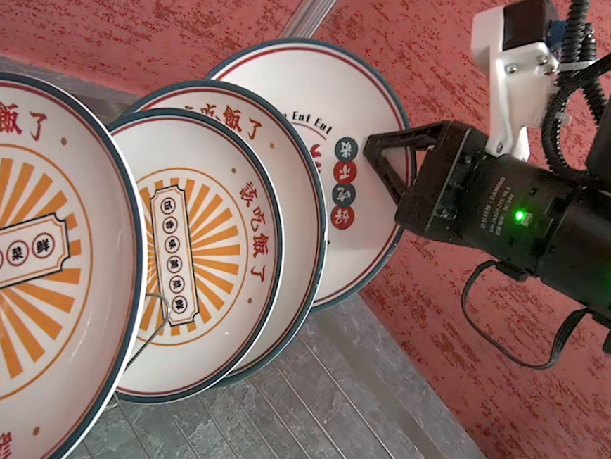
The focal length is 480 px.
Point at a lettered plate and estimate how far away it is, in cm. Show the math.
Location: (203, 186)
Endpoints: (196, 112), (202, 390)
Apparent size = sqrt((202 - 196)^2 + (390 - 112)^2) = 278 px
Physical size: about 16.7 cm
Distance from the camera = focal length * physical size / apparent size = 480 * 16.7 / 278 = 28.8 cm
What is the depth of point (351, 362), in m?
0.586
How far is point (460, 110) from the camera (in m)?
0.738
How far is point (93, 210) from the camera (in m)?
0.212
